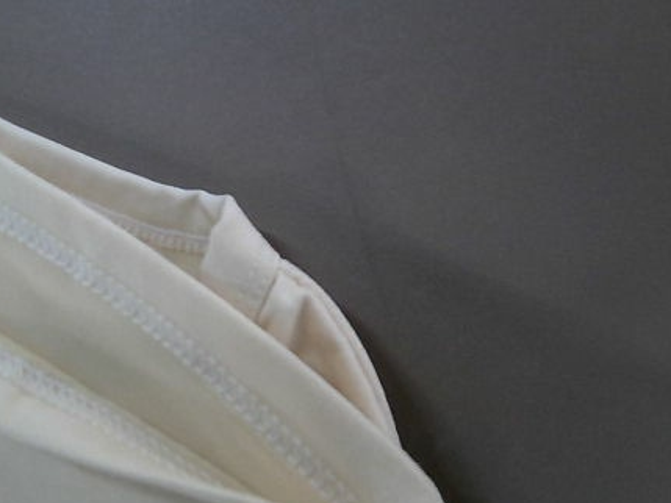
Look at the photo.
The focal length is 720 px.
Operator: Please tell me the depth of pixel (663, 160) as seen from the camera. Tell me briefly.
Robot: 0.178 metres from the camera.
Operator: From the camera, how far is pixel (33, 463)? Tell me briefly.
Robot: 0.195 metres from the camera.
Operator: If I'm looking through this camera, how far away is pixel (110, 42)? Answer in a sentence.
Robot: Pixel (110, 42) sits about 0.208 metres away.
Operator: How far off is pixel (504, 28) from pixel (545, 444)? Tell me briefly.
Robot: Straight line: 0.106 metres.
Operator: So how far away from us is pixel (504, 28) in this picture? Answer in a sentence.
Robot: The depth is 0.187 metres.
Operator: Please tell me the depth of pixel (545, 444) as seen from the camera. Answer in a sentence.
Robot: I'd say 0.179 metres.
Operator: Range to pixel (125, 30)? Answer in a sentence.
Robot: The camera is 0.208 metres from pixel (125, 30).
